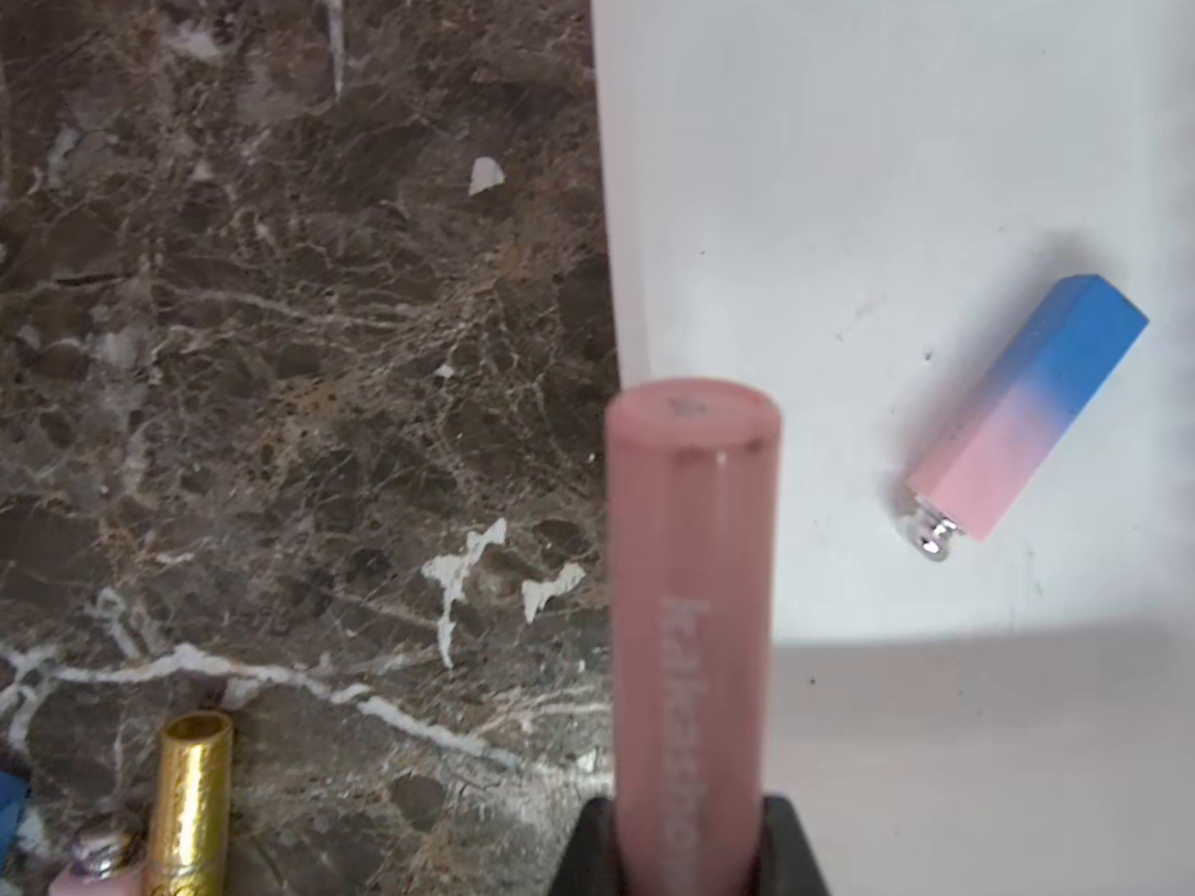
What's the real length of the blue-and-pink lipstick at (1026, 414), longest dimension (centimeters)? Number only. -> 7.9
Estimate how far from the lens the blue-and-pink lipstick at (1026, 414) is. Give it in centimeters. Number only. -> 19.0
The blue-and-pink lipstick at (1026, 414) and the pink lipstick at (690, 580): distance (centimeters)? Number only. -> 15.3
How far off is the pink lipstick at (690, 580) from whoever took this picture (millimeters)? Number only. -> 65
